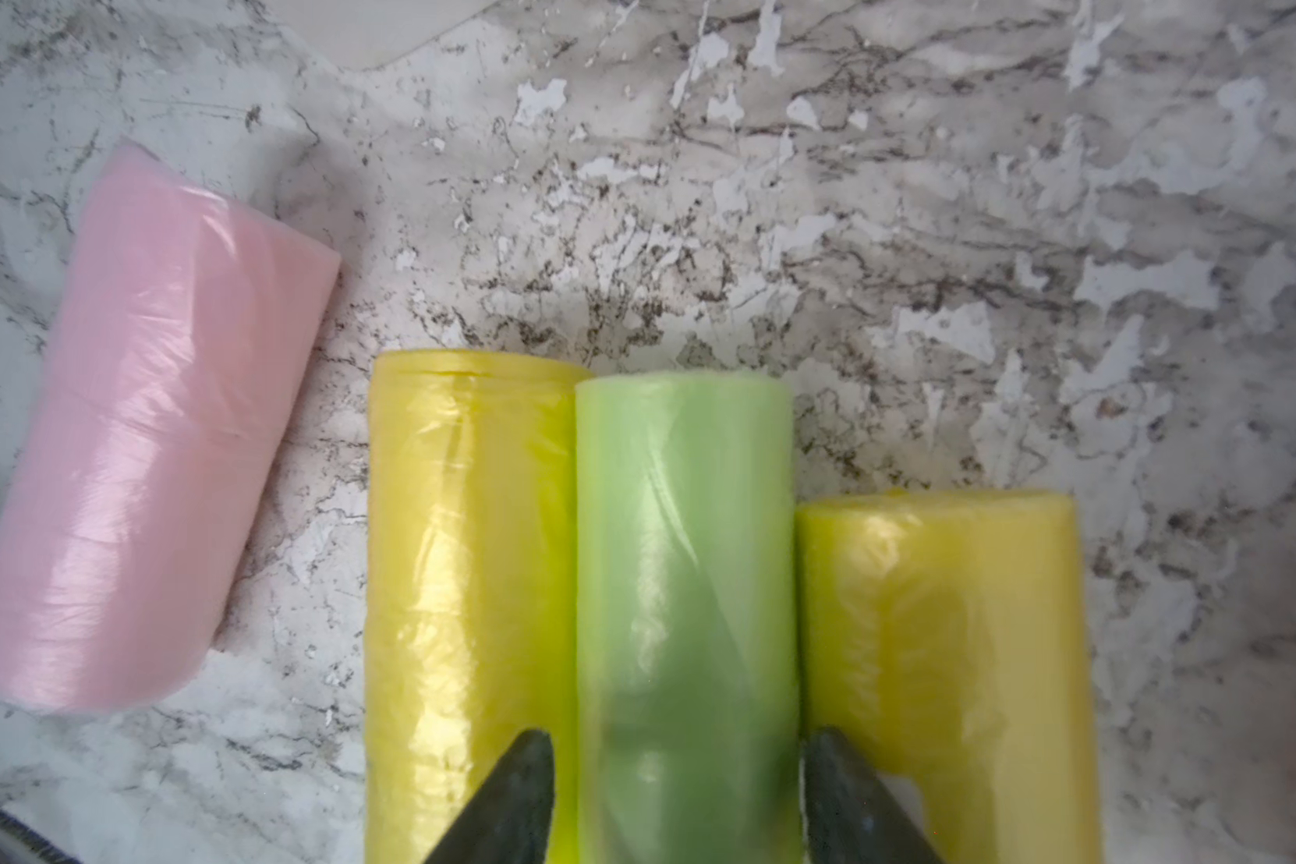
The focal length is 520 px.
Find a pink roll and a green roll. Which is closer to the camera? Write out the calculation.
Pink roll: pixel (196, 290), depth ≈ 12.3 cm
Green roll: pixel (689, 696), depth ≈ 8.9 cm
Depths: 8.9 < 12.3
Closer: green roll
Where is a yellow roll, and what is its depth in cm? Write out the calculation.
Position in the image: (944, 632)
Opposite edges: (839, 726), (1091, 707)
Size in pixels = √((1091 - 839)² + (726 - 707)²) = 253 px
Physical size ≈ 4.3 cm
Depth = focal length × physical size / size in pixels = 520 × 4.3 / 253 = 8.8 cm
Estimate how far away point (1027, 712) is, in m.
0.09
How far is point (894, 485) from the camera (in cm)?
12.7
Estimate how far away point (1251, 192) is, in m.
0.11
